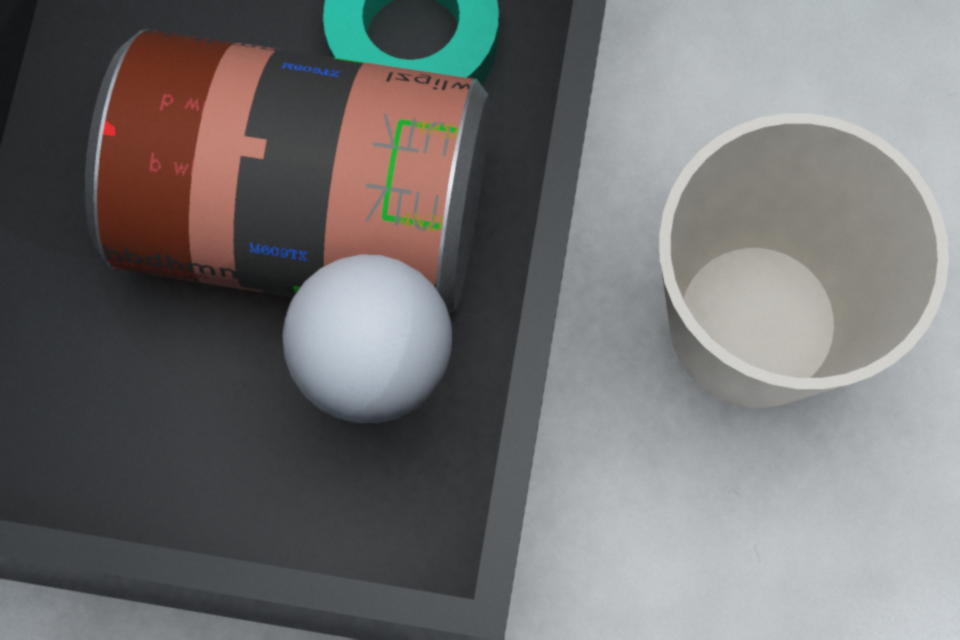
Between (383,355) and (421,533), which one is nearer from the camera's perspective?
(383,355)

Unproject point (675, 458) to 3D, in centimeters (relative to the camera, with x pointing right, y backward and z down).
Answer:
(6.2, -50.9, 4.4)

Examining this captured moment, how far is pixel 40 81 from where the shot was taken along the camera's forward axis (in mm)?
540

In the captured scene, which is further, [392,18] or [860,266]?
[392,18]

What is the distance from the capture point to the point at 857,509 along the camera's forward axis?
50.5 cm

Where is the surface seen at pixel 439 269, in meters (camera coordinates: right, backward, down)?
(-0.012, -0.460, -0.014)

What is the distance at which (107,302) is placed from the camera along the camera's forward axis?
0.520 metres

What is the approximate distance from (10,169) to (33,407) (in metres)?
0.082

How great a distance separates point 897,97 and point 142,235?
0.255 m

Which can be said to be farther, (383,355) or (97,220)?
(97,220)

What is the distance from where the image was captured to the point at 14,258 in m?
0.524

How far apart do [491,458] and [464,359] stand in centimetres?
3.3

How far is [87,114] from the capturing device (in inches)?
21.13

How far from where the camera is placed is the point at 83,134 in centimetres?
53.5

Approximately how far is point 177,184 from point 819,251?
201 millimetres

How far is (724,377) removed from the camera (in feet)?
1.504

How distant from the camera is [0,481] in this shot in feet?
1.659
